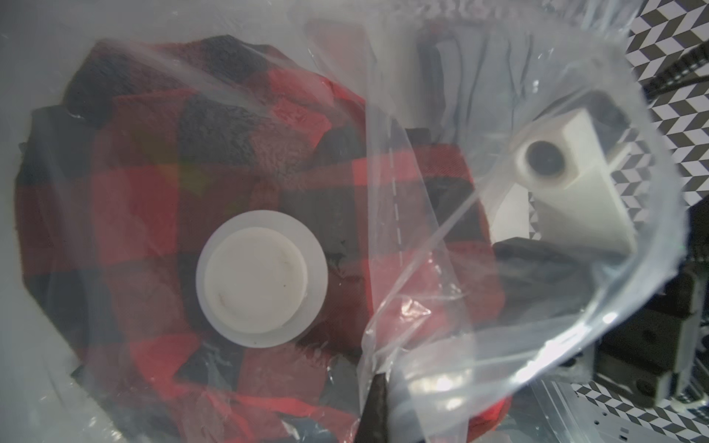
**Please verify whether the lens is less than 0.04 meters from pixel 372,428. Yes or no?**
No.

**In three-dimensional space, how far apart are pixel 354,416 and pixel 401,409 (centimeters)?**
About 13.9 centimeters apart.

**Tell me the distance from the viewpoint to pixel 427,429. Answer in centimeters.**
8.8 centimeters from the camera.

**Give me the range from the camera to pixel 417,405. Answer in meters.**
It's about 0.084 meters away.

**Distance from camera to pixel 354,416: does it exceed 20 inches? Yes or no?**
No.

